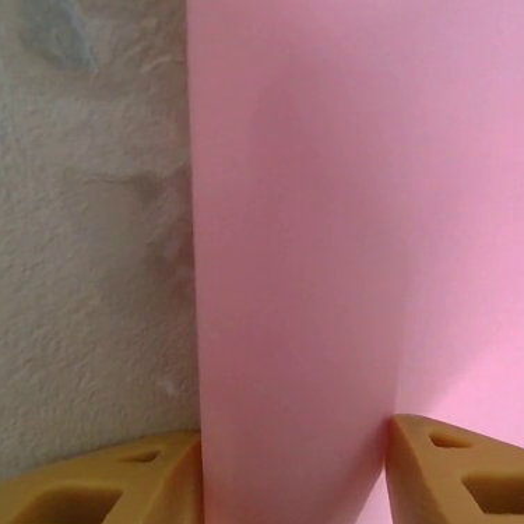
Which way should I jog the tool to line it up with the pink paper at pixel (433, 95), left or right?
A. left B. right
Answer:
B
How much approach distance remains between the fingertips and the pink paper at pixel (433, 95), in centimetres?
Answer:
1.1 cm
